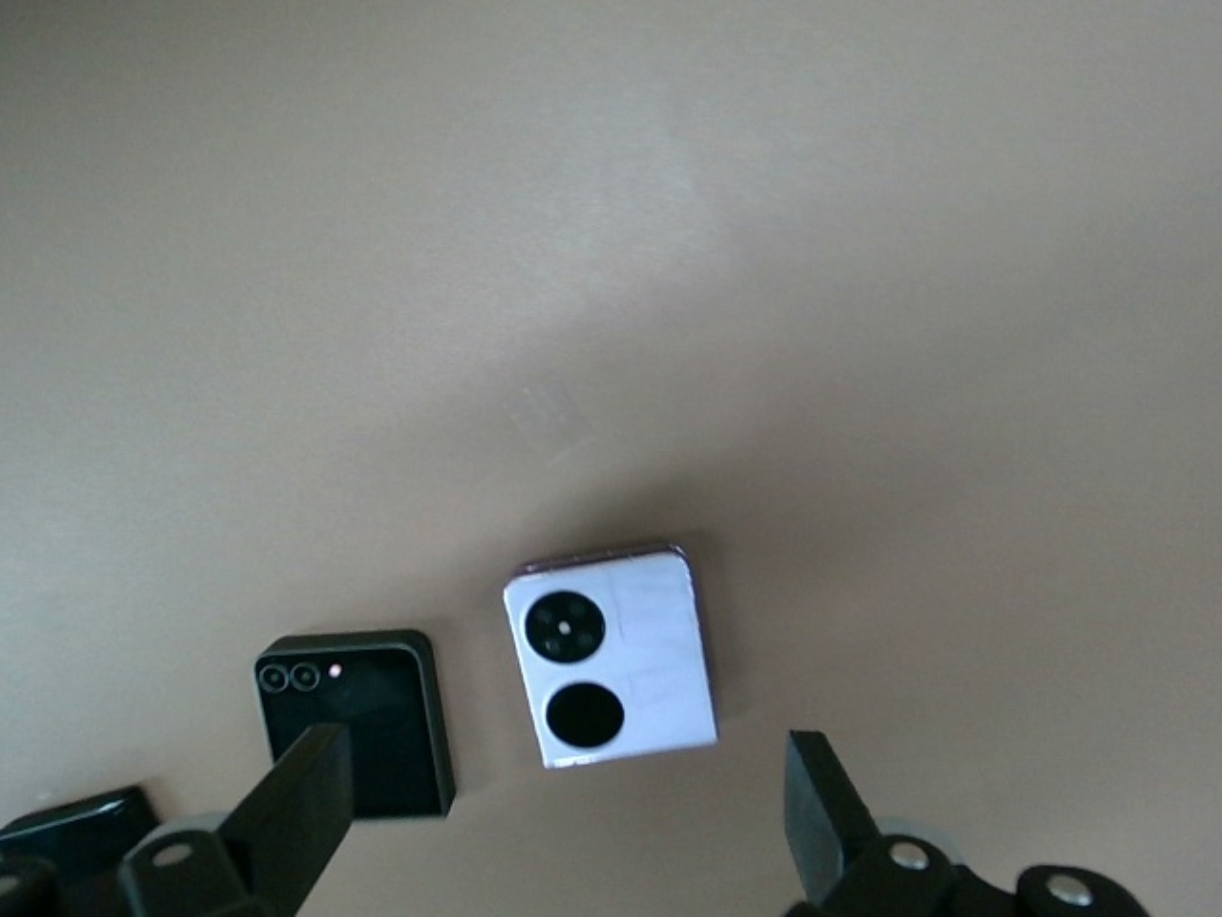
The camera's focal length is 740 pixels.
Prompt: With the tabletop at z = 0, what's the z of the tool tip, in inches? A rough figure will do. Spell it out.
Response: six inches

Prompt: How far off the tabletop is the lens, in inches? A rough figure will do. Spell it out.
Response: eleven inches

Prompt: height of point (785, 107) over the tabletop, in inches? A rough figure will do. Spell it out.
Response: zero inches

